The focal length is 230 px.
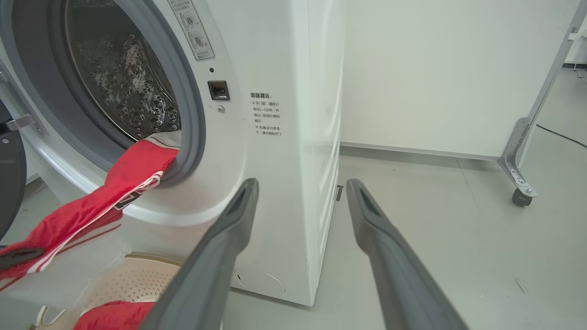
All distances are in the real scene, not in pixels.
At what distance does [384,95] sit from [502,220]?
1.781 feet

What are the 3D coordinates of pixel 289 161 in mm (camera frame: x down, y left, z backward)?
(-22, 3, -263)

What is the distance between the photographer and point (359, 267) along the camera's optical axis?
575mm

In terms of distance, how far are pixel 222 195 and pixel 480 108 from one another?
2.812 ft

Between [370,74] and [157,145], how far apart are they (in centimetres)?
69.2

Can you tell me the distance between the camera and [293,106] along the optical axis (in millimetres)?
225

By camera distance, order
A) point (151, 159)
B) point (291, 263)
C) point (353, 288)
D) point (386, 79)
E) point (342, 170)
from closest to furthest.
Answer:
point (151, 159)
point (291, 263)
point (353, 288)
point (386, 79)
point (342, 170)

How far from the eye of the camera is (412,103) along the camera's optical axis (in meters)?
0.768

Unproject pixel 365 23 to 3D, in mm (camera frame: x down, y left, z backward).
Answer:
(-477, -226, -674)

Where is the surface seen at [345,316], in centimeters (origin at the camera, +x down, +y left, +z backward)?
(30.0, -11.8, -48.1)

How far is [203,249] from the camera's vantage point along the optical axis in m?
0.072

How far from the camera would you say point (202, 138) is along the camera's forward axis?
11.90 inches

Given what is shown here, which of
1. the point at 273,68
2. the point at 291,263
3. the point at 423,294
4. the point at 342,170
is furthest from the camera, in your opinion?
the point at 342,170

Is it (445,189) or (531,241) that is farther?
(445,189)

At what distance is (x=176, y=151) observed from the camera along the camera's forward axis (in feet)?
1.132

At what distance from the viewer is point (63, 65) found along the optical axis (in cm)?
37.6

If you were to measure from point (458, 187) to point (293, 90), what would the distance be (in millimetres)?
838

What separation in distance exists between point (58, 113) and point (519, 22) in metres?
1.091

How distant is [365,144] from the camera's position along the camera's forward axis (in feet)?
2.958

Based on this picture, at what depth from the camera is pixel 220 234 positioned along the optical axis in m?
0.078

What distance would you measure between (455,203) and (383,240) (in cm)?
83.0

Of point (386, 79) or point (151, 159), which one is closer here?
point (151, 159)

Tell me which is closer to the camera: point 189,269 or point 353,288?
point 189,269
